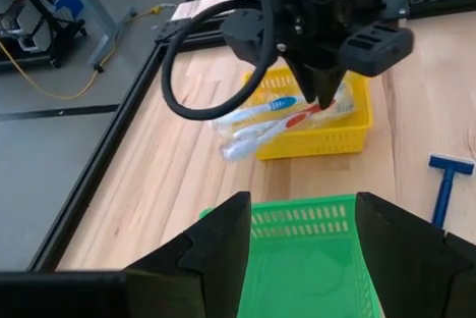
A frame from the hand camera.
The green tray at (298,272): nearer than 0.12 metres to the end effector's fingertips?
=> no
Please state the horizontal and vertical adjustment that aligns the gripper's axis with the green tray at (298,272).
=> 0.011 metres to the right / 0.159 metres down
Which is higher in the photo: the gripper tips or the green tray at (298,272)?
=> the gripper tips
